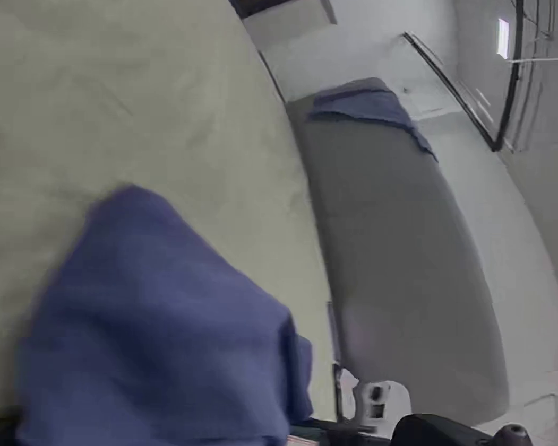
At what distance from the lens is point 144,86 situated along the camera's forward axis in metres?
0.194

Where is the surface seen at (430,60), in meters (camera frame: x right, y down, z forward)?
(3.572, -3.757, 5.894)

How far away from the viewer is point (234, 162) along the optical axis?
35.0 centimetres

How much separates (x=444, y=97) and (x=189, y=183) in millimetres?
9377

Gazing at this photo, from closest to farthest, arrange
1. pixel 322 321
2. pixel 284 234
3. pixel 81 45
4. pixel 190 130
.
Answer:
pixel 81 45, pixel 190 130, pixel 284 234, pixel 322 321

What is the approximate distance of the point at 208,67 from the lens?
366 mm

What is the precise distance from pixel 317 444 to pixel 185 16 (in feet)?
1.664

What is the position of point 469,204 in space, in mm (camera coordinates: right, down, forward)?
(4606, -582, 6533)

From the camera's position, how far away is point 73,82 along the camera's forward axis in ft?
0.401

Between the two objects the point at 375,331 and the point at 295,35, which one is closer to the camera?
the point at 375,331

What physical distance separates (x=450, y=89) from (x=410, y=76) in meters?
2.696

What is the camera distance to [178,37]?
29.3 centimetres

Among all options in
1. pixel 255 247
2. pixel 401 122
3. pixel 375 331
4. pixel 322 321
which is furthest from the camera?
pixel 401 122

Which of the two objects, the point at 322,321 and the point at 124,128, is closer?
the point at 124,128

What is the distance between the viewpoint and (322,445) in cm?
18.7

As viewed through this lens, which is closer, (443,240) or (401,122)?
(443,240)

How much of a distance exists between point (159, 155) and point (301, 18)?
7660mm

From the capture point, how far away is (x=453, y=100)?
23.922 feet

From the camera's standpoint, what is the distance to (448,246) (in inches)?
34.06

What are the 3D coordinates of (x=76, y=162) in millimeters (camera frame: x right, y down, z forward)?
(-89, -31, 115)

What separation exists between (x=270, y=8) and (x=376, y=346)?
7.285 metres

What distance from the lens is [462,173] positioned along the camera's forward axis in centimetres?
696.7

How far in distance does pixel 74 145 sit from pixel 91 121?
0.91 inches
